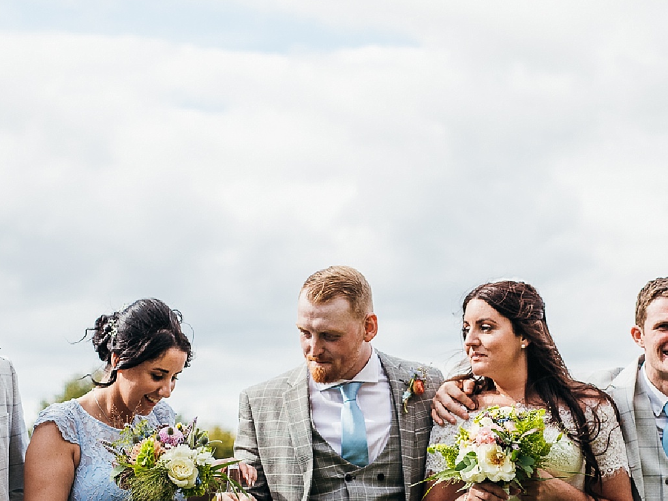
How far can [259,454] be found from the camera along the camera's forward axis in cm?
729

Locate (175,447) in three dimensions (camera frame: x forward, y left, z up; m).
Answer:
(6.91, 0.83, -1.05)

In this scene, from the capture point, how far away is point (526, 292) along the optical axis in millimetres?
7117

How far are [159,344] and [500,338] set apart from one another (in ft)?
6.14

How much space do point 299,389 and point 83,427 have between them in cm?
120

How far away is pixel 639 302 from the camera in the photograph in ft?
24.0

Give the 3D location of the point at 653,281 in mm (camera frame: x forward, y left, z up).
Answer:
(7284, -1837, -172)

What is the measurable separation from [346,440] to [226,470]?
688 mm

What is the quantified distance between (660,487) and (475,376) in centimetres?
123

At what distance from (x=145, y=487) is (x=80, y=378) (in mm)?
1075

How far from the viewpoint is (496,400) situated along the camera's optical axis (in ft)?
22.8

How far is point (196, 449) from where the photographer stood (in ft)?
23.0

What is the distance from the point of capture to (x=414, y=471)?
7082mm

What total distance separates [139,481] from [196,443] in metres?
0.36

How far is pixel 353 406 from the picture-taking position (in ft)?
23.4

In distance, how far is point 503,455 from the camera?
255 inches

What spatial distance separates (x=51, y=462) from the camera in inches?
282

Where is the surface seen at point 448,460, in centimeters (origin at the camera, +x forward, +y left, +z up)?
(672, -60, -111)
